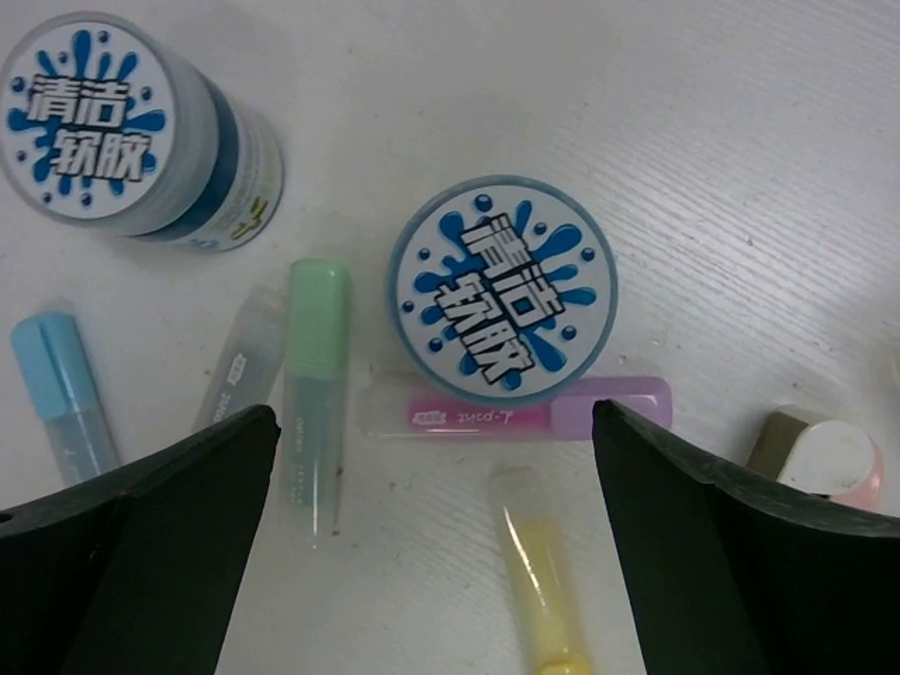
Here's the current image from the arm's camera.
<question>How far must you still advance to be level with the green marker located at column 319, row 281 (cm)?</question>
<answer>around 7.4 cm</answer>
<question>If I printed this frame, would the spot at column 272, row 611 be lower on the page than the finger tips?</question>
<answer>yes</answer>
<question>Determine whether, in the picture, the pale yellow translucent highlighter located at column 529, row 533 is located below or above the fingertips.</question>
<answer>below</answer>
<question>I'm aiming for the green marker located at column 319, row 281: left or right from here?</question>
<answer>left</answer>
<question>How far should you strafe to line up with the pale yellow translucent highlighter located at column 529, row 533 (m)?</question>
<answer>0.036 m to the right</answer>
